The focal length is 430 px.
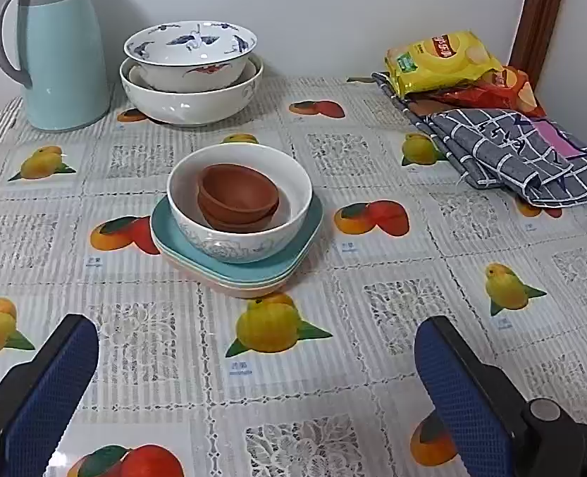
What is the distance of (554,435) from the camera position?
0.070 meters

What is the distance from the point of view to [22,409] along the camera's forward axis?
0.070 m

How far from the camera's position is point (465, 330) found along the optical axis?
36.4cm

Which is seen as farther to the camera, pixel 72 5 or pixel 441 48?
pixel 441 48

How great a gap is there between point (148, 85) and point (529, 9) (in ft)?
2.445

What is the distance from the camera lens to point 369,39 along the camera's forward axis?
2.271ft

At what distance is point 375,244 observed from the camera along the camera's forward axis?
43.1 cm

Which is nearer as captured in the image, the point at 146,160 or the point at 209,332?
the point at 209,332

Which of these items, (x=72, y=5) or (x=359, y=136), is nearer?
(x=72, y=5)

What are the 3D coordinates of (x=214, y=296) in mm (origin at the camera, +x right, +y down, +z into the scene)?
(-67, 50, 366)

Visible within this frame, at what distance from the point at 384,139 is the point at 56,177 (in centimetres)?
42.4

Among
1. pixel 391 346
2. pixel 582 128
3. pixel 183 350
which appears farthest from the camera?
pixel 582 128

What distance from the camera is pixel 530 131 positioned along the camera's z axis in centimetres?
56.6

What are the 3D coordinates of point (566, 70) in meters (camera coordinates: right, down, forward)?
(0.554, -0.316, 0.693)

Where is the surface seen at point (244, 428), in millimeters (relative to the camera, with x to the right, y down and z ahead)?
(-32, 135, 285)

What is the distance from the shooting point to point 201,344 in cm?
32.9

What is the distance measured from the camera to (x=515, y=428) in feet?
0.239

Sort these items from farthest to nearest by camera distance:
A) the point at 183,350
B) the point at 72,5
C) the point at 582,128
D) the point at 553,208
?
the point at 582,128
the point at 553,208
the point at 72,5
the point at 183,350

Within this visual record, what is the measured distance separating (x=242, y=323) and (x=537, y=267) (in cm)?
32.8

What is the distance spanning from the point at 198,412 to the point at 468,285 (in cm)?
27.7

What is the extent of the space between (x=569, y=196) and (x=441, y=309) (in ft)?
0.975

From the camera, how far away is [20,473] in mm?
64

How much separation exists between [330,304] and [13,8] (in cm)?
58.8
